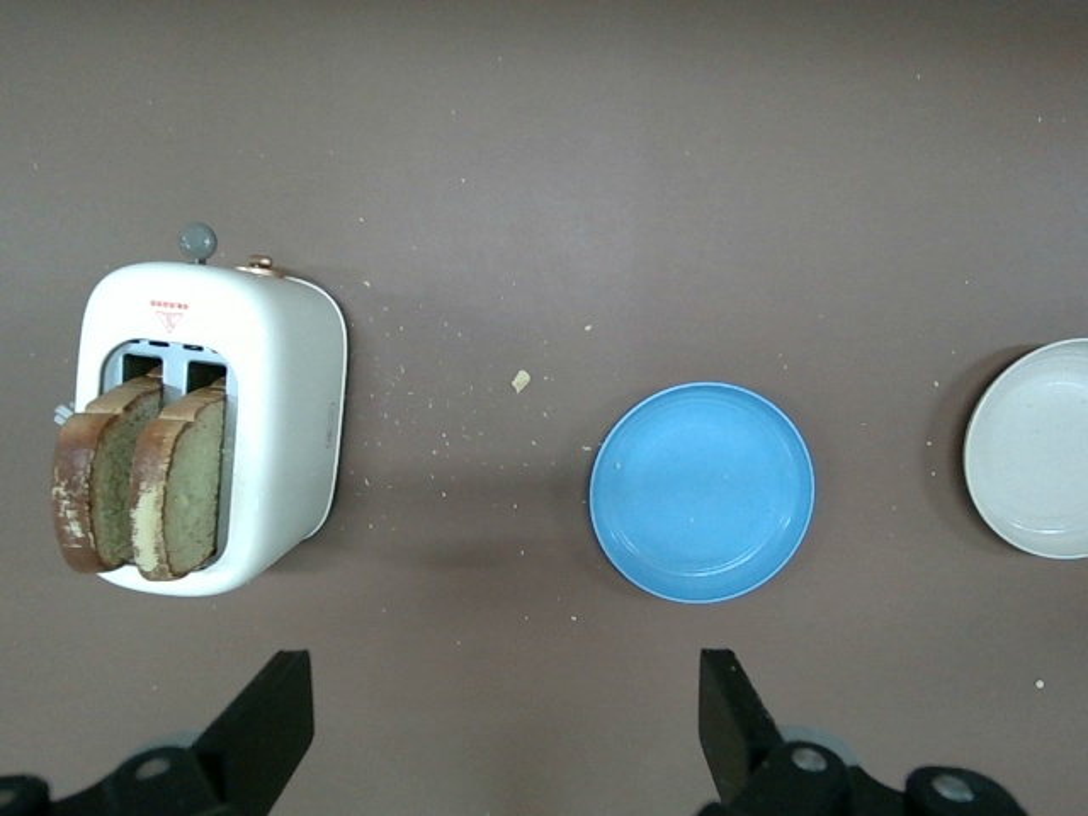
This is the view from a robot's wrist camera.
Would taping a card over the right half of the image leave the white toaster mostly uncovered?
yes
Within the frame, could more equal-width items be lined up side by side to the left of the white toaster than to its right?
no
